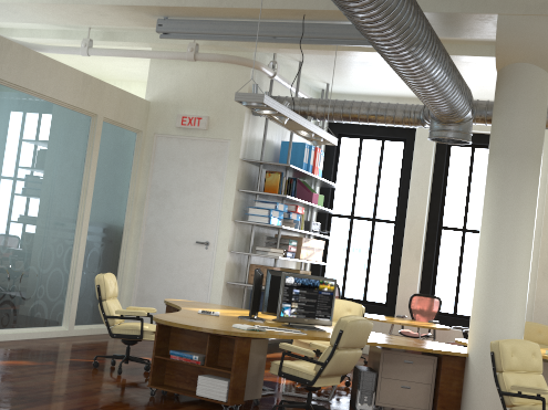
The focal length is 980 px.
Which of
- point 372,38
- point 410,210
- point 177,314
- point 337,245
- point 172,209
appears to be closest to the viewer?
point 372,38

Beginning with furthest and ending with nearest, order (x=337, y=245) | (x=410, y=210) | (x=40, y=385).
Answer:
(x=337, y=245), (x=410, y=210), (x=40, y=385)

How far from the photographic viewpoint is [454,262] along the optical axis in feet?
76.8

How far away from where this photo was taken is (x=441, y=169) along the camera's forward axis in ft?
56.6

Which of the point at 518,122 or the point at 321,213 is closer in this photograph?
the point at 518,122

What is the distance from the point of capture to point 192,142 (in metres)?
14.5

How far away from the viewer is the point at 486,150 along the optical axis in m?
23.5

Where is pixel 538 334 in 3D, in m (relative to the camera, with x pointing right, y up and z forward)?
(3.54, -1.75, 14.07)

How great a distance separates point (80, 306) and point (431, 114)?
5347 mm

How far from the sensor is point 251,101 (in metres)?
9.44

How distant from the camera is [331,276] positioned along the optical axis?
2322 centimetres

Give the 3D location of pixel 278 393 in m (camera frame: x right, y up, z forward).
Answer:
(0.03, -2.01, 10.65)

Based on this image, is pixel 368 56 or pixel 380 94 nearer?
pixel 368 56

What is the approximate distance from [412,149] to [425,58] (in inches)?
327

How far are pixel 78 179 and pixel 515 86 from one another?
5.78 metres

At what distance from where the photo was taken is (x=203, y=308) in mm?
11267

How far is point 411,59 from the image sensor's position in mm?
8950

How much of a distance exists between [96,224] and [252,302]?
13.4 ft

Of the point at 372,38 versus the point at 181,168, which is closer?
the point at 372,38

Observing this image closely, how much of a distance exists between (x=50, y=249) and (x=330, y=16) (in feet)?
15.4

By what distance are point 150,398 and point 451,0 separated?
5.00 meters

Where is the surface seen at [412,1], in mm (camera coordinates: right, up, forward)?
(1100, 1647, 8081)

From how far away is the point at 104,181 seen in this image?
1374 centimetres
